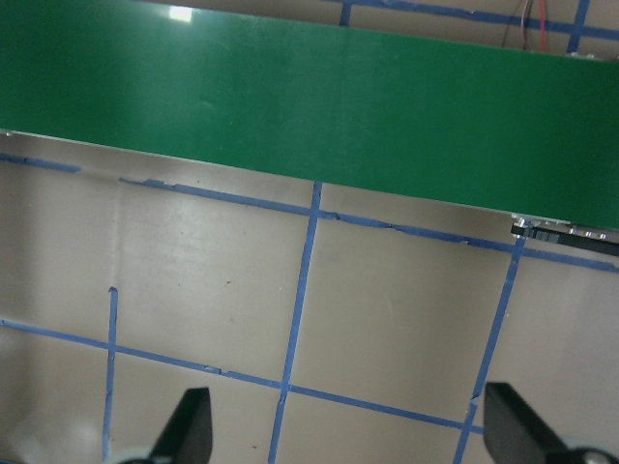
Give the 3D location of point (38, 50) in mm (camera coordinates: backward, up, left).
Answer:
(-470, 191, 287)

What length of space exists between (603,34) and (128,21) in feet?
1.576

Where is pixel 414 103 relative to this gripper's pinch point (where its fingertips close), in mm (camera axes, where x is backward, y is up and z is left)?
(-268, 180, -86)

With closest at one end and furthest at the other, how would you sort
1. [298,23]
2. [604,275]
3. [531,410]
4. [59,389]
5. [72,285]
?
1. [531,410]
2. [298,23]
3. [604,275]
4. [72,285]
5. [59,389]

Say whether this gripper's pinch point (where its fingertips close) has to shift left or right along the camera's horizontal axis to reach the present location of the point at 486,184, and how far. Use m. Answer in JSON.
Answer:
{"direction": "right", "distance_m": 0.157}

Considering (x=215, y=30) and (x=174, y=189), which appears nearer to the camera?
(x=215, y=30)

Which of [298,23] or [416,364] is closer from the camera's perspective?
[298,23]

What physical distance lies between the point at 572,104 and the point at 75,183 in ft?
1.855

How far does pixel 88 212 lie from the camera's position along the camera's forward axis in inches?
22.81

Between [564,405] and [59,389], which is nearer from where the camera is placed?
[564,405]

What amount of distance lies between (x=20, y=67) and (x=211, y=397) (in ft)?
1.507

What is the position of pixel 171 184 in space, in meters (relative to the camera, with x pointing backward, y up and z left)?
(-0.555, 0.059, 0.173)

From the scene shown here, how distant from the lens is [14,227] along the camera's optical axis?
0.600 metres

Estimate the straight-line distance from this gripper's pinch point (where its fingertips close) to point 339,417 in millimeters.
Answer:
471

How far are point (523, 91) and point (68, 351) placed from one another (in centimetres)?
65.2

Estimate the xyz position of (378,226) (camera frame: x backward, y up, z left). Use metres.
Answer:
(-0.530, 0.006, -0.079)

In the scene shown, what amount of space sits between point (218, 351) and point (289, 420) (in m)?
0.135

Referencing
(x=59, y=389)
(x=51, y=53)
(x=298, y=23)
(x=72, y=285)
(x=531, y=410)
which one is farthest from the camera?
(x=59, y=389)

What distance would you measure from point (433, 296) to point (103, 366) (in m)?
0.460

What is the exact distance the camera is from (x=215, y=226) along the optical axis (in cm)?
55.9

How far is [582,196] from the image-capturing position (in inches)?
16.69

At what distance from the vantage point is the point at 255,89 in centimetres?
44.7

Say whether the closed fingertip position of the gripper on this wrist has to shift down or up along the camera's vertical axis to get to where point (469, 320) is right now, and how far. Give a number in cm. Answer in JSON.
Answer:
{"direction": "down", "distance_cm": 4.8}

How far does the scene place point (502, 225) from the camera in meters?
0.510

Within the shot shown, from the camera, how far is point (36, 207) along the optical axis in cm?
58.8

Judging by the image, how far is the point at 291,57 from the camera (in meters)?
0.436

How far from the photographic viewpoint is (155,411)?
633 millimetres
